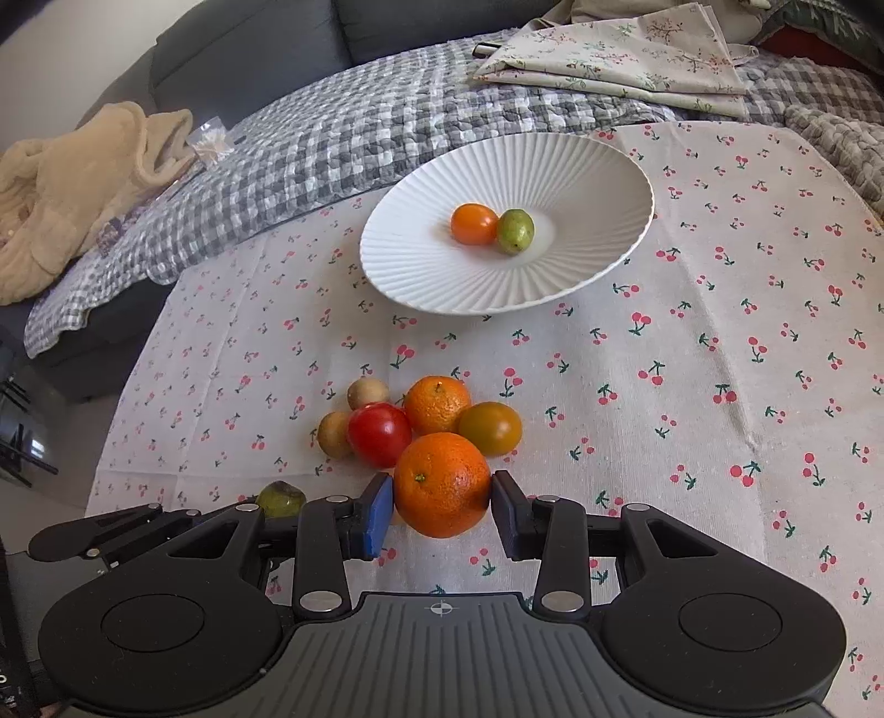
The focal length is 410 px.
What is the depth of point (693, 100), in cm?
28.8
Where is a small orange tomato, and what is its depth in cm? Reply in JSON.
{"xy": [474, 222], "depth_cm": 29.2}
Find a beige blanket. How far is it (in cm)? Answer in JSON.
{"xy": [136, 165], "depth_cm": 69.8}
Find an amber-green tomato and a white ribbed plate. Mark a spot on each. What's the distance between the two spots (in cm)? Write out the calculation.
Amber-green tomato: pixel (489, 425), depth ≈ 20.7 cm
White ribbed plate: pixel (587, 198), depth ≈ 27.5 cm
Gap across the image ≈ 18.1 cm
Depth gap = 27.5 - 20.7 = 6.8 cm
Total distance = √(gap across the image² + depth gap²) = √(18.1² + 6.8²) = 19.3 cm
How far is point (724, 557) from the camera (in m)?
0.060
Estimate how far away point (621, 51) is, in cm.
35.7
